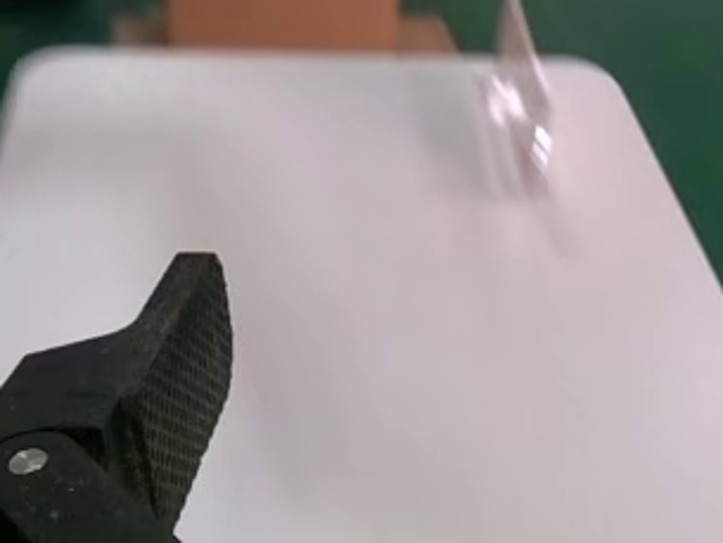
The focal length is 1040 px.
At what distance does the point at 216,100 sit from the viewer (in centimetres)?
98.0

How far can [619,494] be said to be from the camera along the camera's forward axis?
0.66 m

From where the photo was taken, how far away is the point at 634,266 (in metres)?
0.82

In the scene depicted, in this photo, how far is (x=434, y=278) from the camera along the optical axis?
0.81 m

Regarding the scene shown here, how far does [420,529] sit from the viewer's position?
0.65m

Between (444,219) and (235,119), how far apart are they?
0.744 feet

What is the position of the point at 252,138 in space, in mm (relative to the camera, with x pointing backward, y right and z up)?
(-937, -94, 119)

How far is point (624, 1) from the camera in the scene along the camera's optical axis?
2.42 m

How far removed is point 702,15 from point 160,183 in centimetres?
185.6

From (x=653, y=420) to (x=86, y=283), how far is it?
1.402 ft

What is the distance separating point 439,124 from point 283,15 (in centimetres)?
63.1

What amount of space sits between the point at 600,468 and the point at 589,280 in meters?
0.18

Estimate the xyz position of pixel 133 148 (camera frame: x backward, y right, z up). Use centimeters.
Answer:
(-93.0, -19.4, 10.8)

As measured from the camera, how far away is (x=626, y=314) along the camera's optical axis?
782 millimetres

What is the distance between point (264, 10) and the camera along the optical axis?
1500 mm

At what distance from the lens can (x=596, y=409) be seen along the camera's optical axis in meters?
0.72

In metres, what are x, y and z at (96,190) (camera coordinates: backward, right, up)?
(-0.885, -0.215, 0.067)

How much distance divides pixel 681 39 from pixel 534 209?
161.6cm
